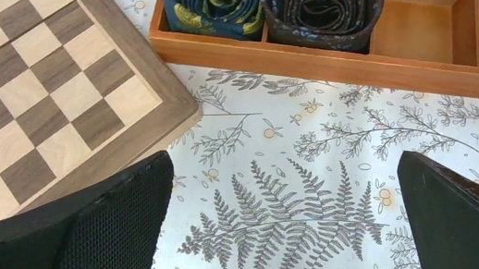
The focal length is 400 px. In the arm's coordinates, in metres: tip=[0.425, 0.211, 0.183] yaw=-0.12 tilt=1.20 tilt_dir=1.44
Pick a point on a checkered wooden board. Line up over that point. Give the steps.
Checkered wooden board: pixel (52, 84)
Spot straight below the gripper: (282, 206)
Gap right in the image ≈ -0.183 m
Gap up in the image ≈ 0.091 m
Image right, in the arm's axes = (cos(yaw), sin(yaw)) = (cos(-0.12), sin(-0.12)) = (0.993, -0.120)
Image up, in the arm's axes = (-sin(yaw), cos(yaw)) = (0.120, 0.993)
Move = gap right × image right + gap up × image up = -0.183 × (0.993, -0.120) + 0.091 × (0.120, 0.993) = (-0.171, 0.112) m
Target = tip + move = (0.425, 0.211) + (-0.171, 0.112) = (0.254, 0.323) m
Length of the move = √((-0.171)² + 0.112²) = 0.204 m
Lined up before the move (within 0.02 m)? 0.204 ≥ 0.02, so no
